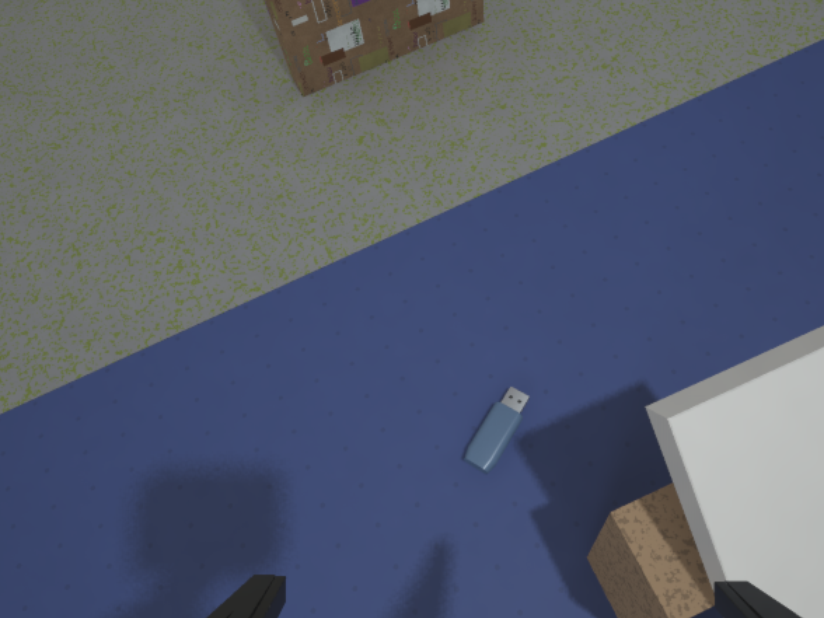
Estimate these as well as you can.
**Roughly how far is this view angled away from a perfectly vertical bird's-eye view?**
around 29 degrees

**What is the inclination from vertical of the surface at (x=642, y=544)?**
around 90 degrees

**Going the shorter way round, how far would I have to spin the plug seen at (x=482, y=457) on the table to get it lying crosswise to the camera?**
around 57 degrees

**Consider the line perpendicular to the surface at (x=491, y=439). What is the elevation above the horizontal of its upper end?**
around 90 degrees

